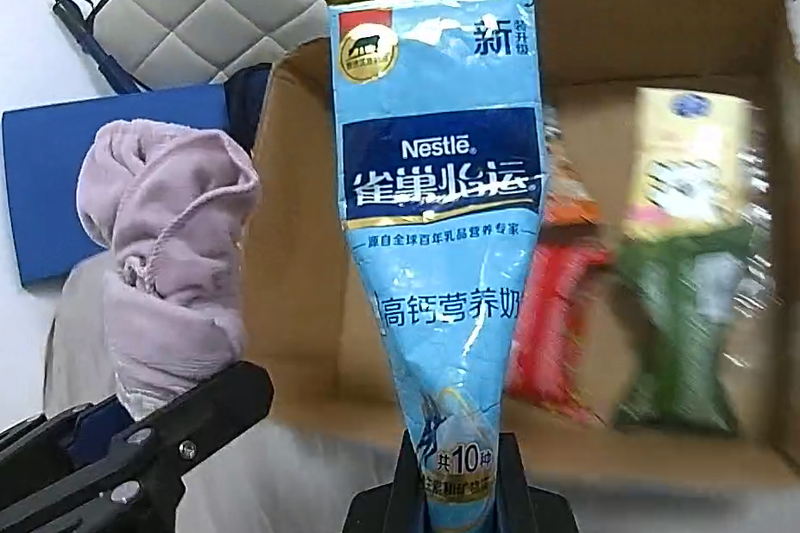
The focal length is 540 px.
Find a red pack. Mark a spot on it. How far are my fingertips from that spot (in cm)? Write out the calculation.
Where the fingertips would meet: pixel (460, 456), depth ≈ 12.9 cm
Red pack: pixel (545, 349), depth ≈ 35.2 cm
Ahead = object depth - fingertip depth = 35.2 - 12.9 = 22.3 cm
Right of the fingertips ≈ 5.9 cm
Down from the fingertips ≈ -1.0 cm
Distance = √(ahead² + right² + down²) = √(22.3² + 5.9² + (-1.0)²) = 23.1 cm
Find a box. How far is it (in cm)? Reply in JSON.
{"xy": [613, 34], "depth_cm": 29.6}
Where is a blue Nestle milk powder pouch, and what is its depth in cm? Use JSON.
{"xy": [435, 57], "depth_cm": 7.7}
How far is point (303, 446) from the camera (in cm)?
45.2
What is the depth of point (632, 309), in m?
0.337
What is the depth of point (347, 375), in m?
0.440
